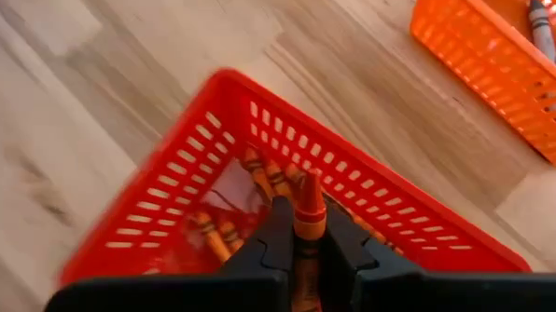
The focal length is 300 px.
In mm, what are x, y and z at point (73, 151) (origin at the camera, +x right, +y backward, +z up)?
(-125, -183, 3)

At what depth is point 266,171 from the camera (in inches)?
6.72

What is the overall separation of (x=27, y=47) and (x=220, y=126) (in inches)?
6.07

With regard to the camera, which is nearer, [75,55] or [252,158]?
[252,158]

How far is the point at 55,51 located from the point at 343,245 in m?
0.22

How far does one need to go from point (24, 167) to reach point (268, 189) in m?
0.15

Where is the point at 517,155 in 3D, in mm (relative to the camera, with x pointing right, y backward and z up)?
(144, -180, 1)

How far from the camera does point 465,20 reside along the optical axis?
14.7cm

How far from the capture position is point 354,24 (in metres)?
0.20

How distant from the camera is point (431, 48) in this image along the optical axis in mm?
187

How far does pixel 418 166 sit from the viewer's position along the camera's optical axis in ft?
0.59

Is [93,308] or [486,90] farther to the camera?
[486,90]

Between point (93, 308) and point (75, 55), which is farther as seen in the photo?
point (75, 55)

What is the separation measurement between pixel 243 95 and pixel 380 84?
98mm

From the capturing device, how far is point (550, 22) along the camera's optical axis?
190 mm

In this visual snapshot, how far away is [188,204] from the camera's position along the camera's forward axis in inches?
6.49

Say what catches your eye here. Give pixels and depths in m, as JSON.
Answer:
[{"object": "orange crayon", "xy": [307, 215], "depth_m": 0.081}, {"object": "red basket", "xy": [198, 178], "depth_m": 0.158}]

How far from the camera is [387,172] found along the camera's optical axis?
121mm
